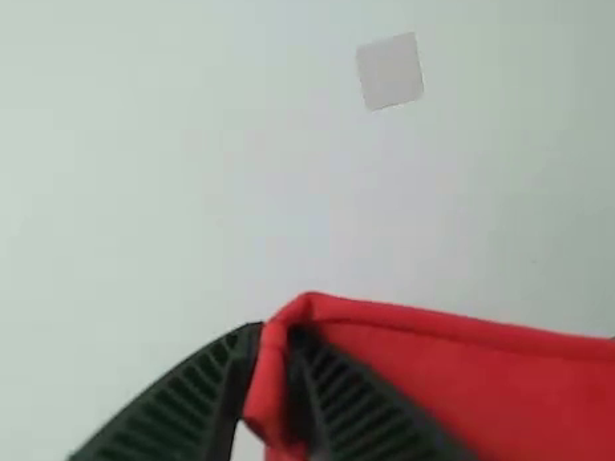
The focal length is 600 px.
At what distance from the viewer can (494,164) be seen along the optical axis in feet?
1.58

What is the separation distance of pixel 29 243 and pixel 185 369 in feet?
1.30

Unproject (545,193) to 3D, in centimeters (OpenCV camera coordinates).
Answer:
(18.8, -2.9, 48.4)

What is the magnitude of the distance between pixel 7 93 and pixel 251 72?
172mm

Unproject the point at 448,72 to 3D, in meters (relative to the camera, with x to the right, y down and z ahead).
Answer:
(0.105, -0.118, 0.455)

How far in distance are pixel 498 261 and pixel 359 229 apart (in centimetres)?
11.9

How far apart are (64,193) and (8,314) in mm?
110

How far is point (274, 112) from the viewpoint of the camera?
455 millimetres

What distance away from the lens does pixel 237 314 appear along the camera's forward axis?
49.8 cm

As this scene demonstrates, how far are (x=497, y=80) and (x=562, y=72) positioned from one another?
0.05 metres

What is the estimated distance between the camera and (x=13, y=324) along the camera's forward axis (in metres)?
0.48

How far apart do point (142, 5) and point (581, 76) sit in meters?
0.32

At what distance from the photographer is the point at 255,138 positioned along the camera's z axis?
461 millimetres

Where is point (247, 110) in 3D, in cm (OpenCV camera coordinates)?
(-4.5, -8.9, 45.1)

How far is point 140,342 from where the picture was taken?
505 millimetres

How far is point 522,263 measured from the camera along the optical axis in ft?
1.65

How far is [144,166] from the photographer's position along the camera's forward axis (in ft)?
1.51

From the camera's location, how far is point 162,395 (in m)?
0.11
